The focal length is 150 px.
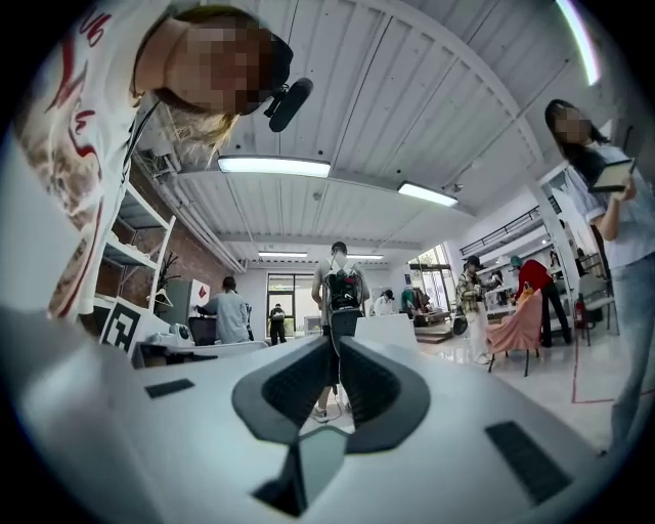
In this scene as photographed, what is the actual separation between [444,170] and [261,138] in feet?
8.658

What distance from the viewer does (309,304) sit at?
16.137 ft

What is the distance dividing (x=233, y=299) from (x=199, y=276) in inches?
70.09

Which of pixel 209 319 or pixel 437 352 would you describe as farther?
pixel 437 352

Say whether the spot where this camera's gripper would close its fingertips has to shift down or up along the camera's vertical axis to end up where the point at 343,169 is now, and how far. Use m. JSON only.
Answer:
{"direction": "up", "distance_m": 1.337}

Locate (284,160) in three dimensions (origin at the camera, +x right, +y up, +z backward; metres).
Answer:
(-0.506, 1.032, -1.386)

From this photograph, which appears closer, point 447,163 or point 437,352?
point 447,163

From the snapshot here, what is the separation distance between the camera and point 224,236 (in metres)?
3.215

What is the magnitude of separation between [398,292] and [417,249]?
186.5 cm

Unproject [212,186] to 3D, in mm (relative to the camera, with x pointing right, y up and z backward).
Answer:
(-1919, 1170, -1944)

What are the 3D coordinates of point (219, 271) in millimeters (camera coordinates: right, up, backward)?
(-3115, -314, -3667)

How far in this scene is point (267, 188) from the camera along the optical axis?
2205 millimetres

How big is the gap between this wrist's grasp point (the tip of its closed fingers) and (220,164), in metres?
1.970

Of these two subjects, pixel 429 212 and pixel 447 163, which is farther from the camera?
pixel 429 212

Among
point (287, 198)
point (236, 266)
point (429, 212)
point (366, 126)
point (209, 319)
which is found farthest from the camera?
point (236, 266)

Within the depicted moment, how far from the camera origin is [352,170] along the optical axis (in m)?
2.005

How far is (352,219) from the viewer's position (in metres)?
3.186

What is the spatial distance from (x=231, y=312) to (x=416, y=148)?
3218 mm

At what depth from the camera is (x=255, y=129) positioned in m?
1.308

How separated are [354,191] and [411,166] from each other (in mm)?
978

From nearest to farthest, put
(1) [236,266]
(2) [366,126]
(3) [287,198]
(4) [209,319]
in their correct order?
1. (2) [366,126]
2. (4) [209,319]
3. (3) [287,198]
4. (1) [236,266]

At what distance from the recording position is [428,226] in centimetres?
353.2

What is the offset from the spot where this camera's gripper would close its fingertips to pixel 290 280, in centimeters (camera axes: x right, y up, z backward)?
(-144.5, -64.6, -497.0)

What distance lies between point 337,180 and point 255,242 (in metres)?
2.484

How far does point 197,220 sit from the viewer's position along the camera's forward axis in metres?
2.133

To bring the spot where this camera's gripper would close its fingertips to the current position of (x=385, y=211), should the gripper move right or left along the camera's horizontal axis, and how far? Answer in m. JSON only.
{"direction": "right", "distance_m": 1.066}

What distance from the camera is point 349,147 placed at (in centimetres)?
167.2
